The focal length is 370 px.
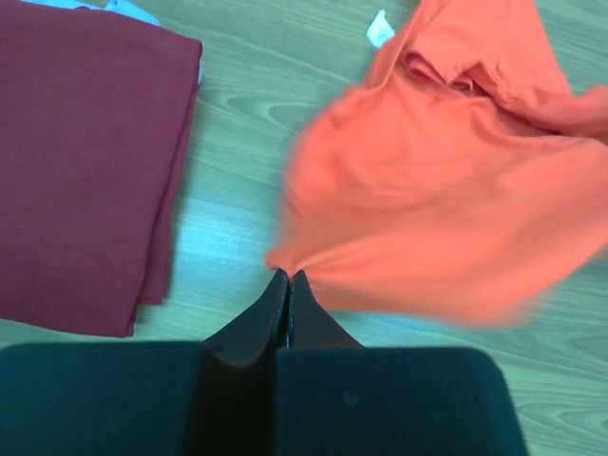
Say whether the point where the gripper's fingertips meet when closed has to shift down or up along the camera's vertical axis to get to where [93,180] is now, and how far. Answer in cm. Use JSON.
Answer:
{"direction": "up", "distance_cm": 5.3}

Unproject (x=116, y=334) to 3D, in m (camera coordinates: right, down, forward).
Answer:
(-0.125, 0.067, 0.242)

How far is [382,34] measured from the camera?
0.35 m

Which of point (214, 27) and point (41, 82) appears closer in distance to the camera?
point (41, 82)

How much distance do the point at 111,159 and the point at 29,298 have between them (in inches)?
3.93

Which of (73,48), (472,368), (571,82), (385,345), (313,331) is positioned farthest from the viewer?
(571,82)

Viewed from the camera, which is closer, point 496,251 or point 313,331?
point 313,331

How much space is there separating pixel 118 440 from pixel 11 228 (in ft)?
0.84

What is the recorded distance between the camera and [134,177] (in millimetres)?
250

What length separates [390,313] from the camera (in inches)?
12.22

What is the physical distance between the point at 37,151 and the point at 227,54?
0.555 feet

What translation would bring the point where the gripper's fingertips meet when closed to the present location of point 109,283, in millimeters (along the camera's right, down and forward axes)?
(-121, 14, 89)

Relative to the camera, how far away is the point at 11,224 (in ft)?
0.73

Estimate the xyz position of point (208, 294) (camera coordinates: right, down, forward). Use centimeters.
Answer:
(-7.6, 4.8, 28.8)

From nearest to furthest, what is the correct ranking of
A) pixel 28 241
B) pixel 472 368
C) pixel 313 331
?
1. pixel 472 368
2. pixel 313 331
3. pixel 28 241

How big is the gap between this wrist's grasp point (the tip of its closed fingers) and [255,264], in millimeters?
153

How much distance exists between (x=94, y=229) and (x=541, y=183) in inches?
14.40

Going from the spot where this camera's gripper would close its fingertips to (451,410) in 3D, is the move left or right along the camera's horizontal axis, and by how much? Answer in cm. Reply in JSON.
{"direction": "right", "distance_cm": 1.8}

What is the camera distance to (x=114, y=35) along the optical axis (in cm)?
25.1

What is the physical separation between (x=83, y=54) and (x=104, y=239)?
0.413 feet

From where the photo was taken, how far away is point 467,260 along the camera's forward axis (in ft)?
1.05

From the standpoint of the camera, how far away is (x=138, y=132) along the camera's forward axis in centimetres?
25.3

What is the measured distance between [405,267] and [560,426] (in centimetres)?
20.5

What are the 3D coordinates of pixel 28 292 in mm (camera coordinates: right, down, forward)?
(-169, 36, 224)

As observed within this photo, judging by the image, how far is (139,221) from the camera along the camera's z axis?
9.76 inches

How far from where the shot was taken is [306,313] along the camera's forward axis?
0.10 meters

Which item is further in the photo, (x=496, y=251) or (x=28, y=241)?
(x=496, y=251)
